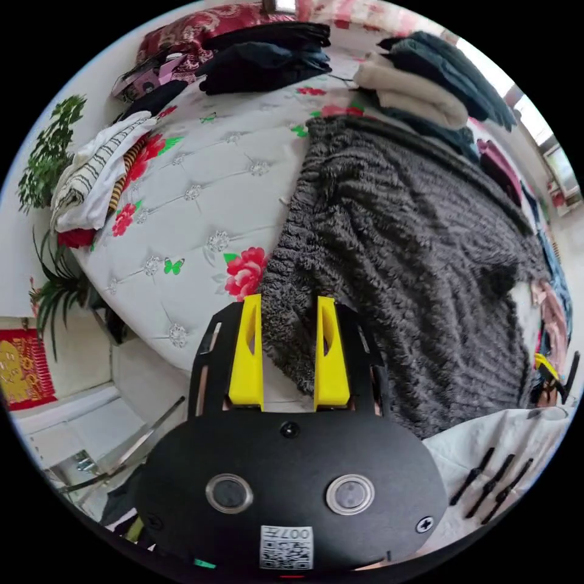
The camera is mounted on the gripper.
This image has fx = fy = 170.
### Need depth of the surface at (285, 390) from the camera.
207 millimeters

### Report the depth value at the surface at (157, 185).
244 millimeters

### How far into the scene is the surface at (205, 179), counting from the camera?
242 millimeters

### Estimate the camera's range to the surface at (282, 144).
247 millimeters

